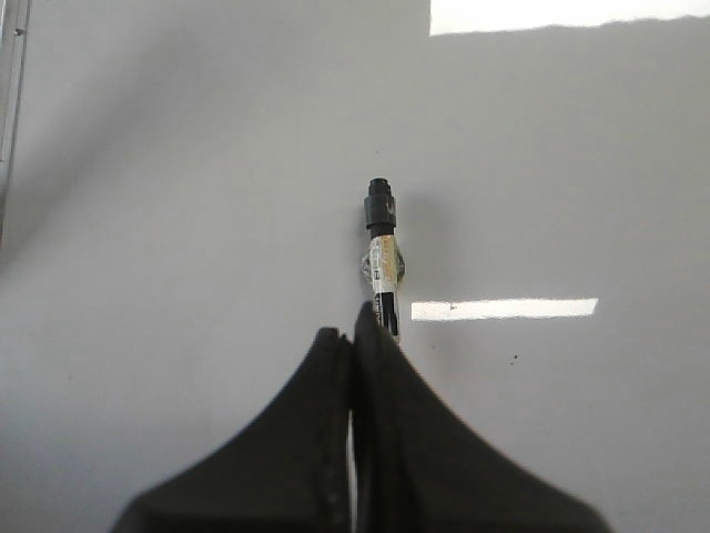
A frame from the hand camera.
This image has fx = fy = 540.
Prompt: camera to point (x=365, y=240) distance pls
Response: 389 mm.

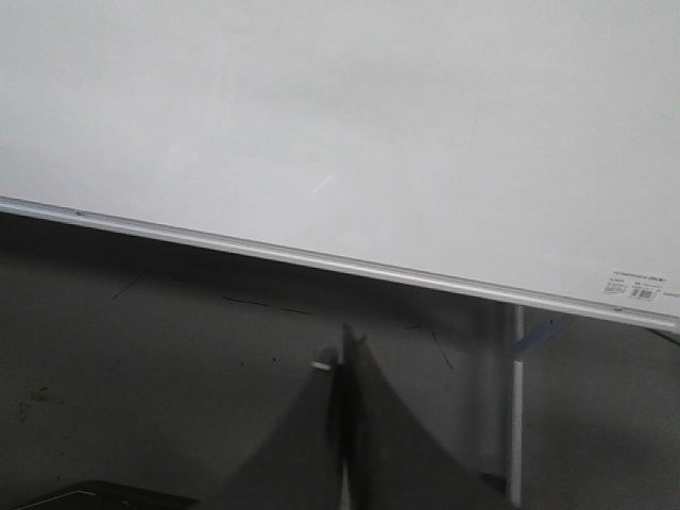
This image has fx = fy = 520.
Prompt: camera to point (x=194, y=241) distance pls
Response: 511 mm.

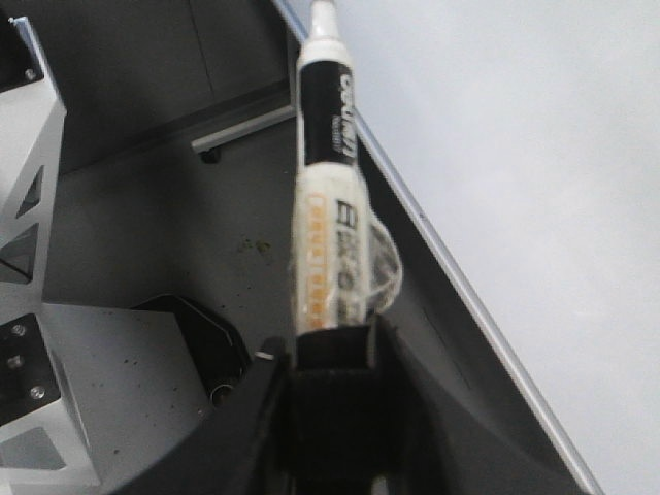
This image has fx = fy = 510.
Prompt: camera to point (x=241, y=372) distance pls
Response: 1001 mm.

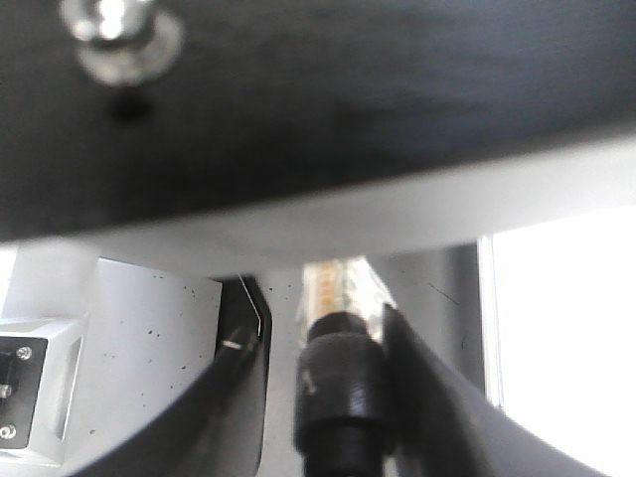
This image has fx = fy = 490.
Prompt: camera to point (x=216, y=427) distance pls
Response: 73 mm.

